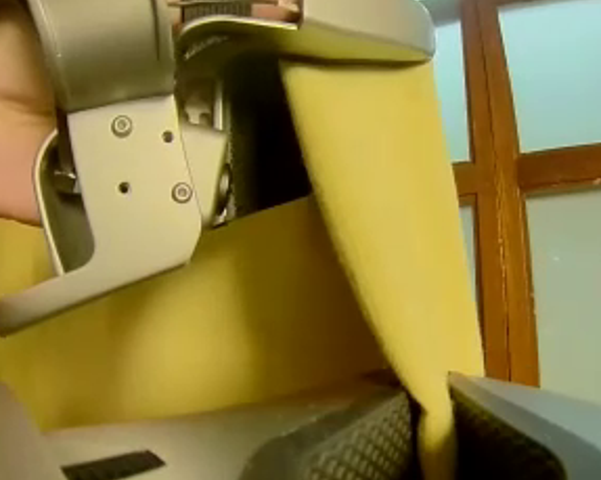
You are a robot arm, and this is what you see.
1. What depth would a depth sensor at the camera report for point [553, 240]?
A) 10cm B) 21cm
B
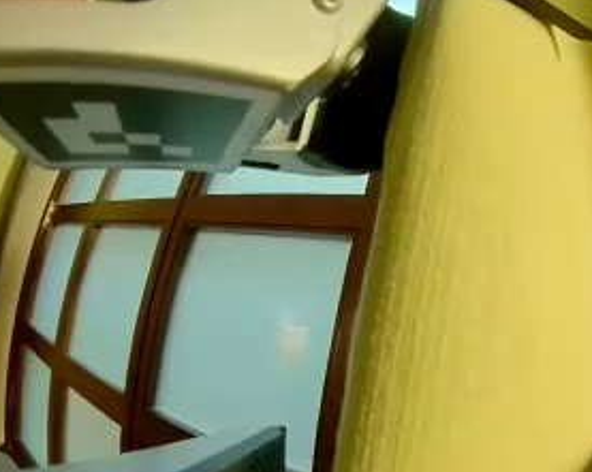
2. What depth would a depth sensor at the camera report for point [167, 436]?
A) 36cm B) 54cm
A
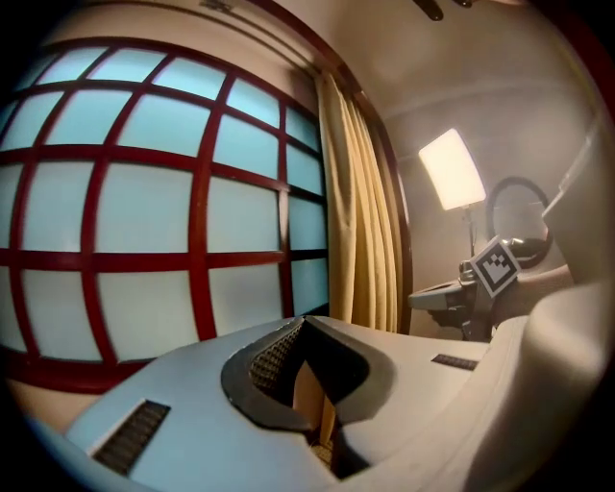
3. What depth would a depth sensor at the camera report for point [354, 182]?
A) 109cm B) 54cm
B
